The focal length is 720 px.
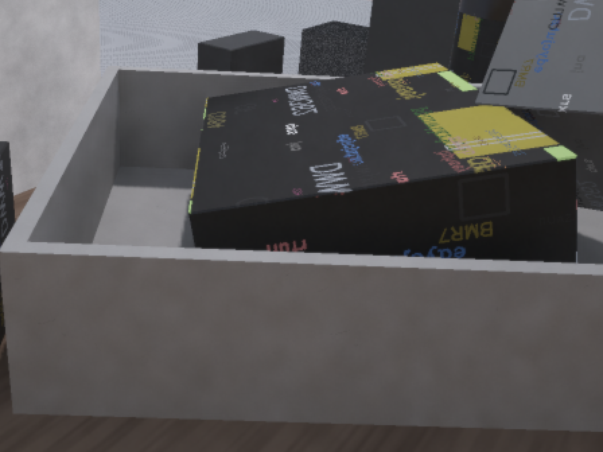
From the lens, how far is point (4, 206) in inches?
12.67

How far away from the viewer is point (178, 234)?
429 mm

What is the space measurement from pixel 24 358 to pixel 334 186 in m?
0.140

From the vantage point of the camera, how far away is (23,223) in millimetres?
275

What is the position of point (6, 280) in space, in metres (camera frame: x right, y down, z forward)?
(-0.109, 0.020, 0.261)

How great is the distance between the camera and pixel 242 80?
490 mm

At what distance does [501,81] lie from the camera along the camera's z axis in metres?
0.376

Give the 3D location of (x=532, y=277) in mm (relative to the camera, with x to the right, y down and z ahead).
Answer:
(86, 19, 281)

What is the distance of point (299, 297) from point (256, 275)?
0.063 feet

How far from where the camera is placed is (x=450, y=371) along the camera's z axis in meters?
0.298

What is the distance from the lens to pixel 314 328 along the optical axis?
0.283 metres

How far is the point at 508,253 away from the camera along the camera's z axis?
30.8 cm
